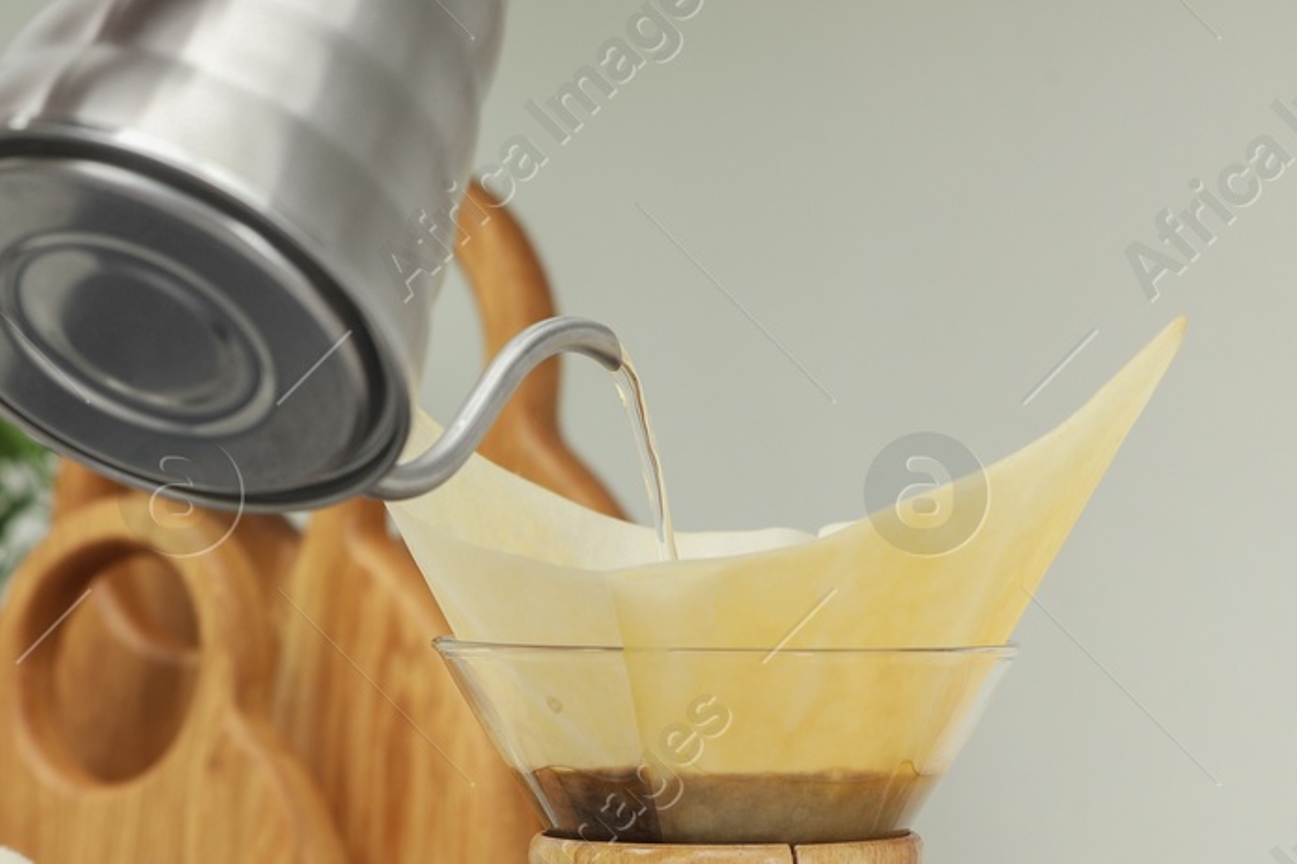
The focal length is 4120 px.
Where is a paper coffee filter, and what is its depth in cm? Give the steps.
Location: (773, 573)
Endpoints: (433, 590), (1077, 514)
Size in pixels = √((1077 - 433)² + (590 - 514)²) = 648 px
True size ≈ 14.3 cm
Distance = focal length × true size / size in pixels = 4120 × 14.3 / 648 = 90.9 cm
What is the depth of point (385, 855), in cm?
125.1
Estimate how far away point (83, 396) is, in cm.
76.2
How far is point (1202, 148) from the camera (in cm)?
121.5
